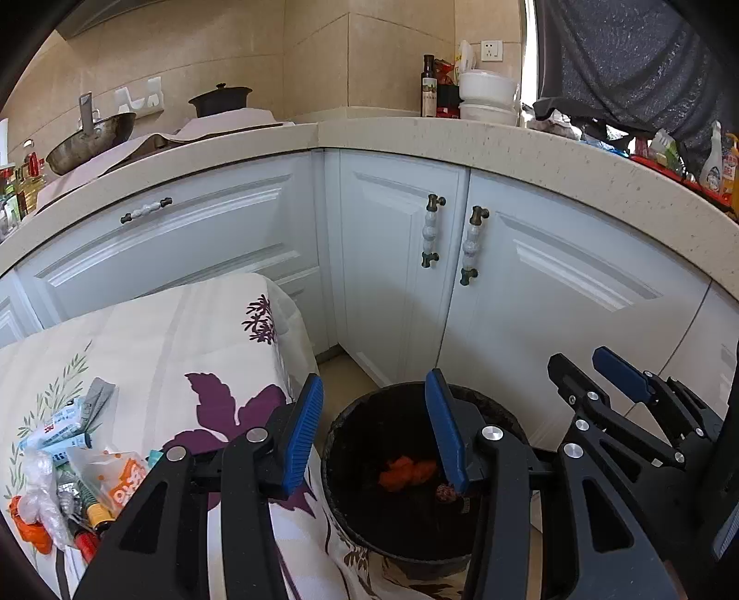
Query: Which has the larger distance to the camera, the black bin at (336,438) or point (215,97)? Use a full sentence.
Result: When the black bin at (336,438) and point (215,97) are compared by camera distance, the farther is point (215,97).
Query: Find the distance between point (158,312) and the camera. Use a full sentence.
Result: The camera is separated from point (158,312) by 25.6 centimeters.
Query: Which would the camera see as farther away: point (178,440) or point (435,387)? Use a full sentence.
Result: Between point (178,440) and point (435,387), the object deeper in the scene is point (178,440).
